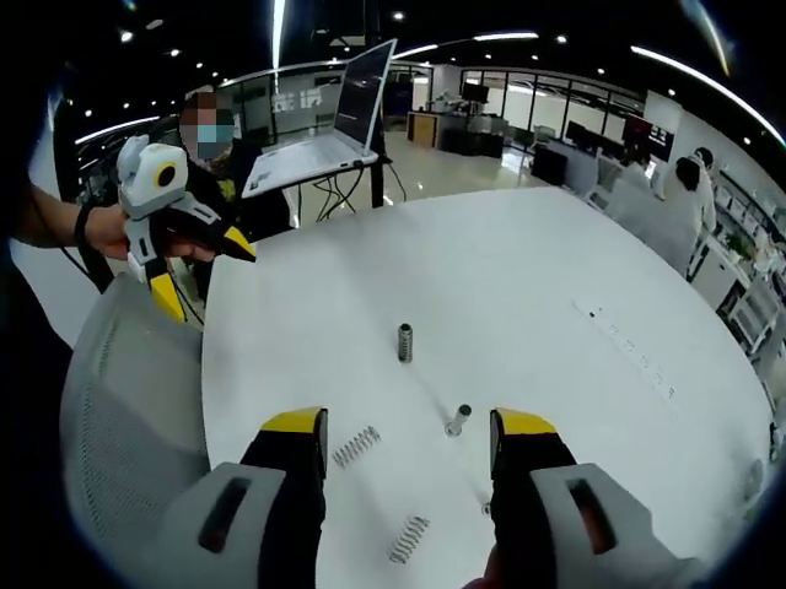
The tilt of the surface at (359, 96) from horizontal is 78°.
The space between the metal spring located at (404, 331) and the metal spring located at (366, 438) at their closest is 88 millimetres.
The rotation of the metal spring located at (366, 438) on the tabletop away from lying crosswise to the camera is 42°.
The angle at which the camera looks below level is 43°.
